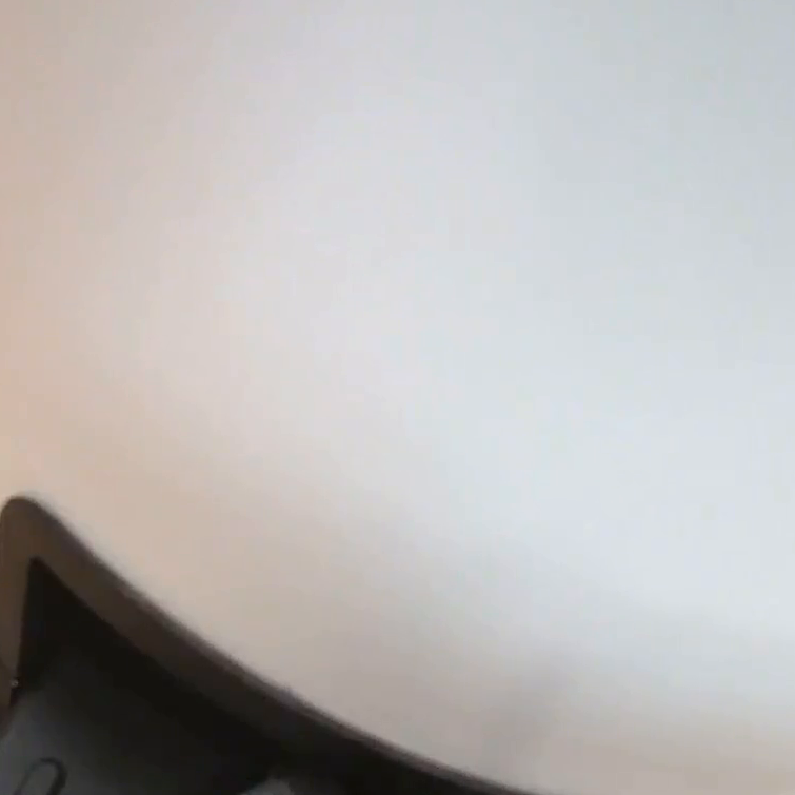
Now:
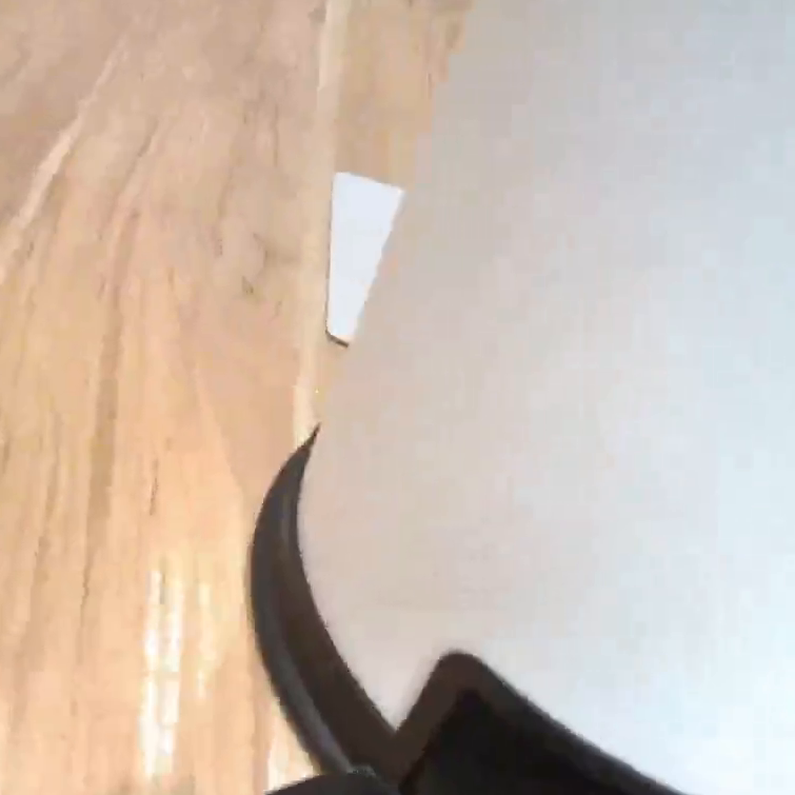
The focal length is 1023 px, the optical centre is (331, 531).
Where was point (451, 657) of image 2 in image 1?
[12, 509]
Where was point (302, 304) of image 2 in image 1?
hidden
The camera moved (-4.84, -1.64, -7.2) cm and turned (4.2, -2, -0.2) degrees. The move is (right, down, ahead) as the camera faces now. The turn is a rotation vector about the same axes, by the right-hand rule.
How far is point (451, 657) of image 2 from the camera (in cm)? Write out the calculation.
In image 1: (12, 509)
Lens distortion: small
Corrected for the turn = (12, 509) rotated by (-4.2, 2, 0.2) degrees = (50, 583)
Shift in x = 50 − 451 = -401 px
Pixels from centre = 50 − 331 = -281 px
Depth = (focal length × move right − pixels from centre × move ahead) ÷ shift = (1023 × (-4.84) − (-281) × (-7.2)) ÷ (-401) = (-4951.32 − 2023.2) ÷ (-401) = -6974.52 ÷ (-401) = 17.4 cm
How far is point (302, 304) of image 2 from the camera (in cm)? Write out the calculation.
In image 1: hidden, so can't triangulate
Depth ≈ 33.0 cm
